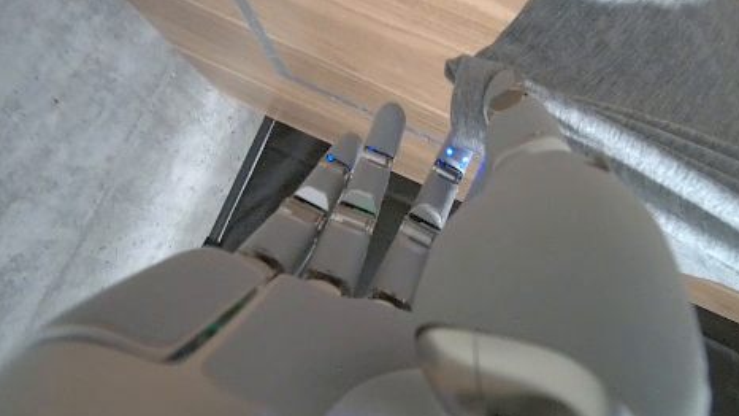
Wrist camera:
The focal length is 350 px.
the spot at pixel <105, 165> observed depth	56.9cm
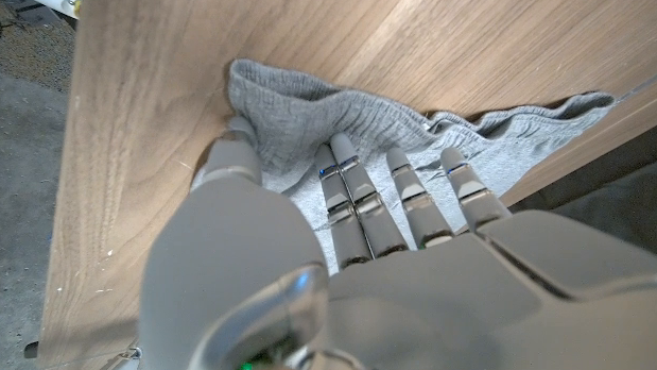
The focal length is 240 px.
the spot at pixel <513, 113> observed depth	23.2cm
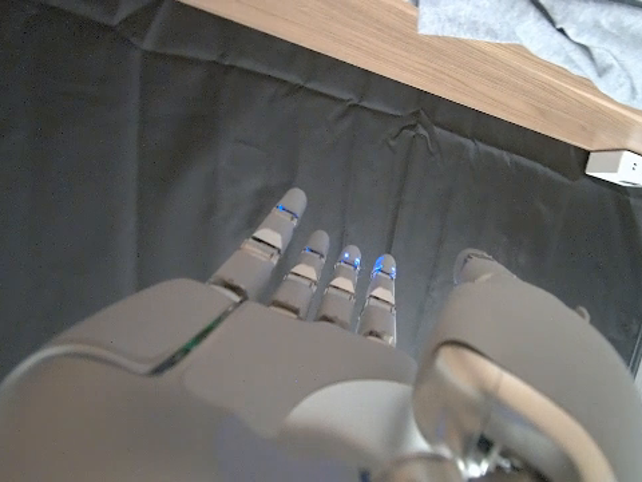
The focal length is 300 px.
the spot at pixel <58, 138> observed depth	39.9cm
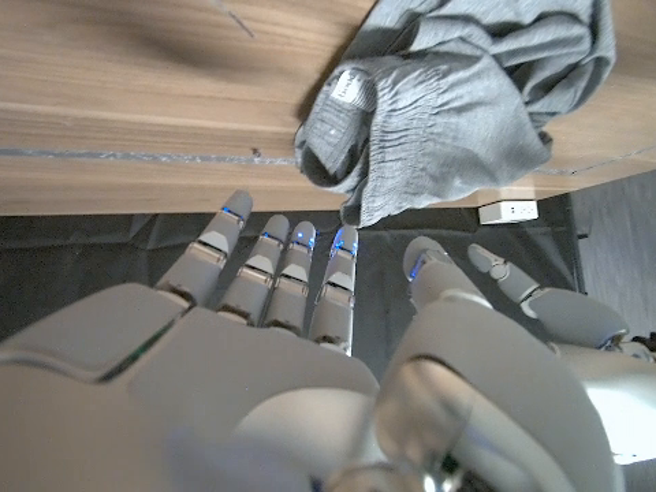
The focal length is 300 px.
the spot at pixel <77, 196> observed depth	39.4cm
